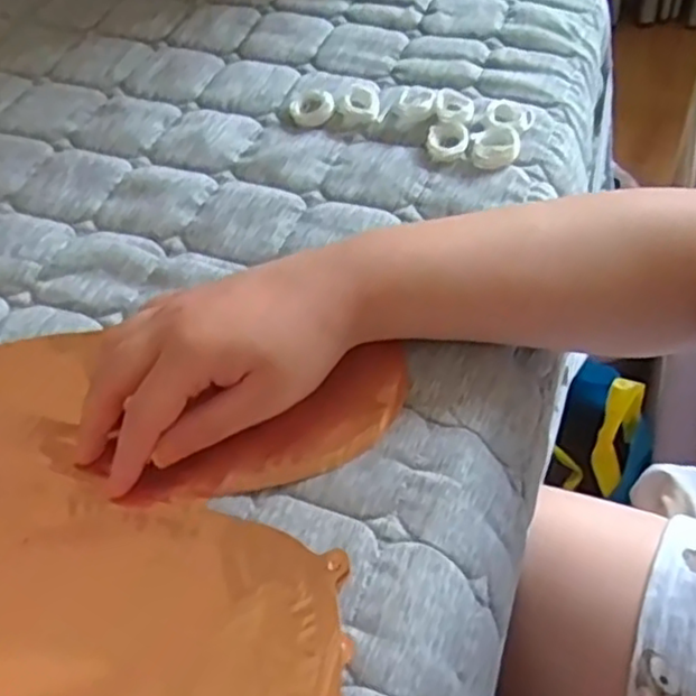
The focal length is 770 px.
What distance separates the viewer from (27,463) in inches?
15.79

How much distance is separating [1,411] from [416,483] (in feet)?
0.727

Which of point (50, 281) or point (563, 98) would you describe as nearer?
point (50, 281)

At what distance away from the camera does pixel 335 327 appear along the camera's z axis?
0.381 m

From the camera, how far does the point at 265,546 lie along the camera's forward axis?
358 millimetres

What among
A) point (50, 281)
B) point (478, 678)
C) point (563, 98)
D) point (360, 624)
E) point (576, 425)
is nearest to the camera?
point (360, 624)

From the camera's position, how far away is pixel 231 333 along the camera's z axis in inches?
14.27

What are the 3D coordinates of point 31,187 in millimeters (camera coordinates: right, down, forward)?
(-208, -106, 522)

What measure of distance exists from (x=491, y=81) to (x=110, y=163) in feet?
0.887

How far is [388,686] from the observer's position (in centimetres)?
32.3

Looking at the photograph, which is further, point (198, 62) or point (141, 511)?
point (198, 62)

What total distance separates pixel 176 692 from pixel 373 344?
18.2cm

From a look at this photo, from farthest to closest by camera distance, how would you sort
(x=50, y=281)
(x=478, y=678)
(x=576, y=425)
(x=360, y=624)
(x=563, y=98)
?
(x=576, y=425) → (x=563, y=98) → (x=50, y=281) → (x=478, y=678) → (x=360, y=624)

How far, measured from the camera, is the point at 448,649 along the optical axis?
0.346 meters

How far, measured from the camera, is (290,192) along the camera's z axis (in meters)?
0.498

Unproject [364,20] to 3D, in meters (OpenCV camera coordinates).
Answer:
(0.013, -0.255, 0.597)

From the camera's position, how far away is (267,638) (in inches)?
13.12

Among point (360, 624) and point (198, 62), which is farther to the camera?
point (198, 62)

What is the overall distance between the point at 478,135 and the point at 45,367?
0.976 feet

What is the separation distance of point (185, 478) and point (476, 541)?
145 mm

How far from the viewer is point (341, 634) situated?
0.332 metres

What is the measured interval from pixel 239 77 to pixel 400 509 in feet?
1.186

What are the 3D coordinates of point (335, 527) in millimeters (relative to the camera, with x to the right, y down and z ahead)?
(-5, 83, 362)
